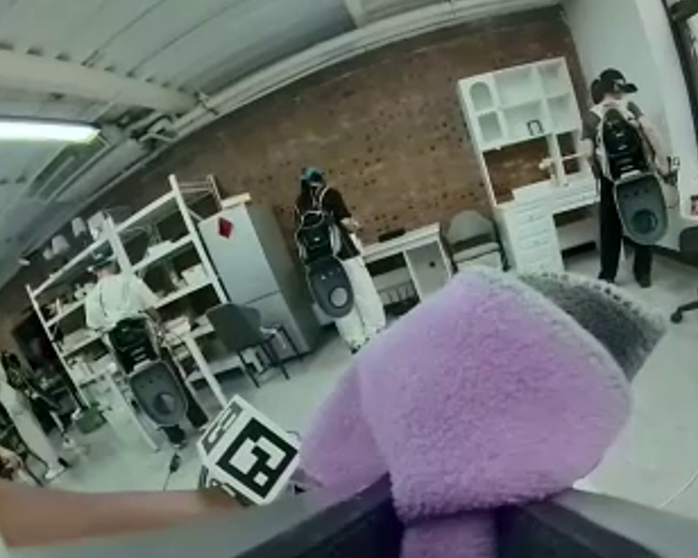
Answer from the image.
**Question:** farther from camera: the spot at <569, 171> or the spot at <257, 96>? Reply in plain English.
**Answer:** Of the spot at <569, 171> and the spot at <257, 96>, the one sitting further away is the spot at <257, 96>.

**Question:** farther from camera: the spot at <574, 139> or the spot at <295, 173>? Reply in plain English.
**Answer:** Of the spot at <574, 139> and the spot at <295, 173>, the one sitting further away is the spot at <295, 173>.

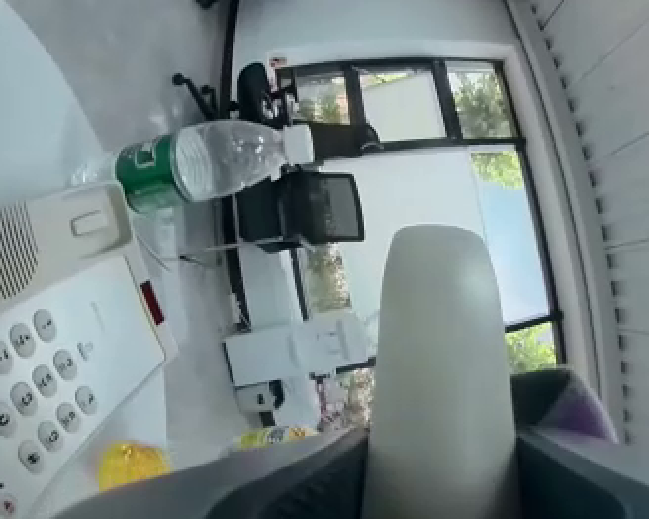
**Question:** farther from camera: the spot at <317, 337> or the spot at <509, 276>? Reply in plain English.
**Answer:** Of the spot at <317, 337> and the spot at <509, 276>, the one sitting further away is the spot at <509, 276>.

**Question:** farther from camera: the spot at <432, 210> or the spot at <278, 228>? Reply in plain English.
**Answer:** Of the spot at <432, 210> and the spot at <278, 228>, the one sitting further away is the spot at <432, 210>.

